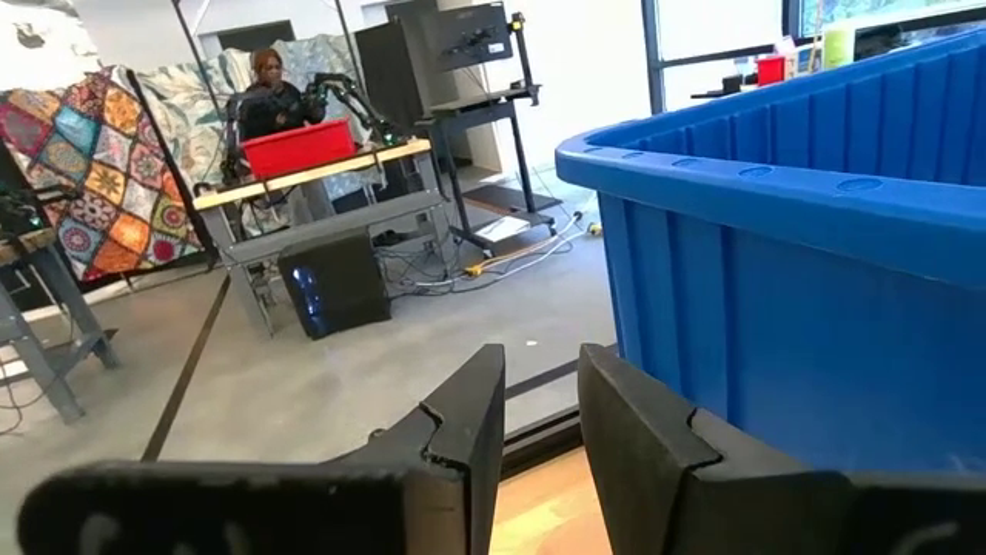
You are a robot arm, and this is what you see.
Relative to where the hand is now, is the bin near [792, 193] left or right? right
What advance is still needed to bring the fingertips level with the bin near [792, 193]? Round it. about 1 inch
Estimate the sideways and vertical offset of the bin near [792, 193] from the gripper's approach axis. right 6.3 cm, up 3.4 cm
